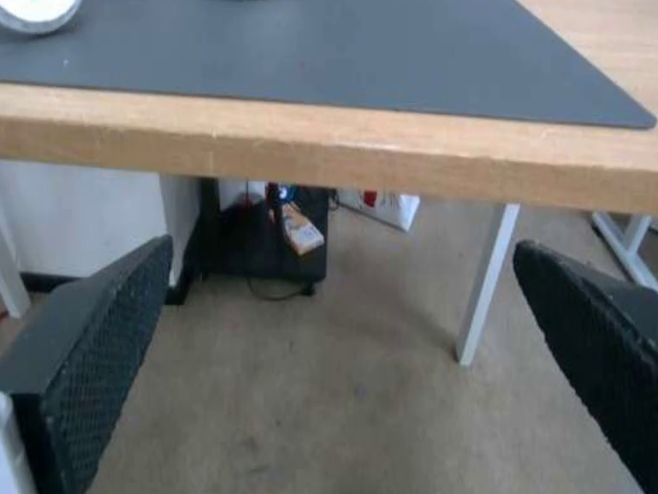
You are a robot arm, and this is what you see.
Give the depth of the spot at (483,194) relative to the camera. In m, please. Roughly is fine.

I'd estimate 0.21 m.

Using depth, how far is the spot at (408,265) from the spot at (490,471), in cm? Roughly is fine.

~53 cm

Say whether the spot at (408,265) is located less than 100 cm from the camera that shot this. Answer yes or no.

no

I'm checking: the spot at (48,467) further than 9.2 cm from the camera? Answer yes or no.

no

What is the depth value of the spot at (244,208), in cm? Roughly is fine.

It's 132 cm away.

